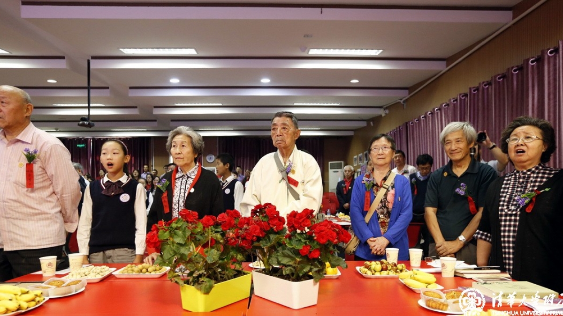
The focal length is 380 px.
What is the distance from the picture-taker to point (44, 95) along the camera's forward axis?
8484mm

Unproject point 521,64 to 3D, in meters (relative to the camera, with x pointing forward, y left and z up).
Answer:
(4.39, -2.74, 1.06)

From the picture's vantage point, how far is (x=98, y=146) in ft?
51.3

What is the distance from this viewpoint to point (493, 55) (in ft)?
16.9

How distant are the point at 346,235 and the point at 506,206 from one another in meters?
1.22

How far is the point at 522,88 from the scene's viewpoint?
432cm

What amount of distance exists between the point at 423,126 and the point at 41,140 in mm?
6589

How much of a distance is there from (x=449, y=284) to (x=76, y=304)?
1.61m

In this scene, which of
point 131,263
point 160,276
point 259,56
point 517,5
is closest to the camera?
point 160,276

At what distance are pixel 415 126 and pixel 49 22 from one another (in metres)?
6.48

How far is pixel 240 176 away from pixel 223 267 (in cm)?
1051

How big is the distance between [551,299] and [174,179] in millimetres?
2244

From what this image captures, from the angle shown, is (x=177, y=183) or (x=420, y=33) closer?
(x=177, y=183)

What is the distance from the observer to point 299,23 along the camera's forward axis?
16.2ft

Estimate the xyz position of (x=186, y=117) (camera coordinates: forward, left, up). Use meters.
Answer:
(11.83, 2.93, 1.24)

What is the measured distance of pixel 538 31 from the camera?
416cm

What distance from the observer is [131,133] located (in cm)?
1411

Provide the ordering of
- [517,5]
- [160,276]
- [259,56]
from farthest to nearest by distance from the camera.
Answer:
1. [259,56]
2. [517,5]
3. [160,276]

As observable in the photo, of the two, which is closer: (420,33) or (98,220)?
(98,220)

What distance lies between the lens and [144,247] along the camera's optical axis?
256 centimetres

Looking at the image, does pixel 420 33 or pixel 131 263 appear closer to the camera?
pixel 131 263

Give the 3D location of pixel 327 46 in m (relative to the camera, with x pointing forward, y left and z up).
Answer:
(5.84, -0.69, 1.69)

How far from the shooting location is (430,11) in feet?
15.6
